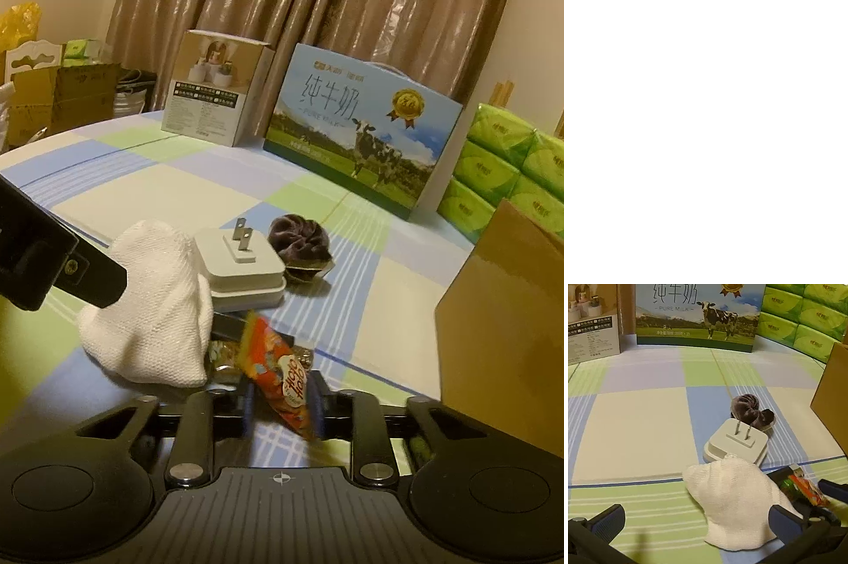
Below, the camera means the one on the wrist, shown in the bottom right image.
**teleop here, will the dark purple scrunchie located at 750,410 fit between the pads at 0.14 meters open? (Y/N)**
Y

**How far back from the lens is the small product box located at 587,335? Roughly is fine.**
about 0.35 meters

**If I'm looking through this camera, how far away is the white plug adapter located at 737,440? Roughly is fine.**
about 0.23 meters

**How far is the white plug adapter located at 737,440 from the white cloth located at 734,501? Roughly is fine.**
about 0.08 meters

